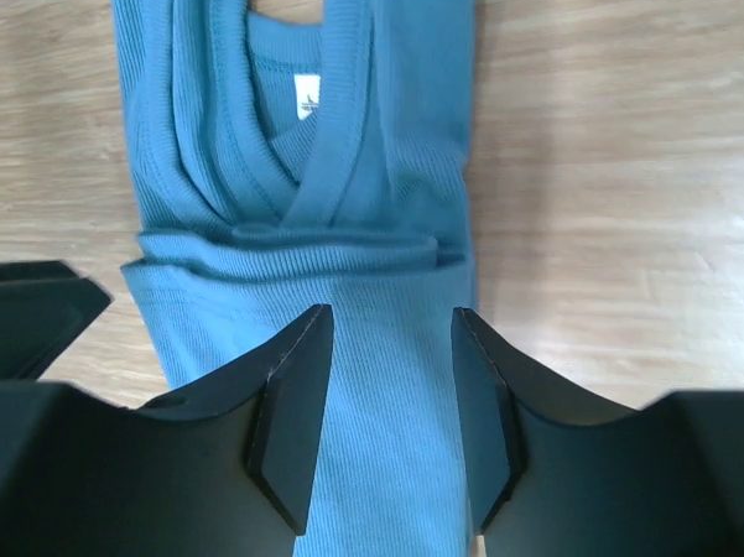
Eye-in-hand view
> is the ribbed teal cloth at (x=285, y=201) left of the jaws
Yes
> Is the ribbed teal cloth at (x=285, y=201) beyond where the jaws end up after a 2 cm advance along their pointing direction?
Yes
